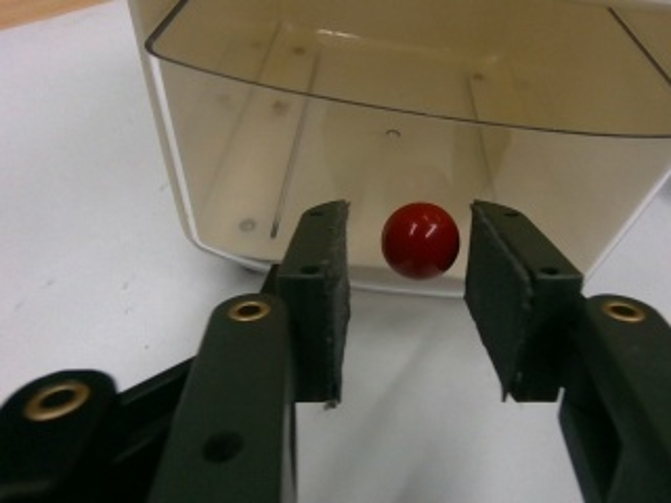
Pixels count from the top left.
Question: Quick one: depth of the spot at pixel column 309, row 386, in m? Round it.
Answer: Roughly 0.08 m.

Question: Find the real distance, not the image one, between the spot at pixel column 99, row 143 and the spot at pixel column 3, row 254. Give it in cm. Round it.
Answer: The distance is about 6 cm.

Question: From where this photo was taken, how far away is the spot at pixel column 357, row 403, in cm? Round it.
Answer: 13 cm from the camera.

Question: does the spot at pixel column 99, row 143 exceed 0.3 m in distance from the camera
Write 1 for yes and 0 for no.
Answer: 0

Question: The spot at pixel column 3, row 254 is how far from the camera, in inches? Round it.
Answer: The depth is 6 in.

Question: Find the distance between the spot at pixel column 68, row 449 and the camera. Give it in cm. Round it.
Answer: Approximately 5 cm.

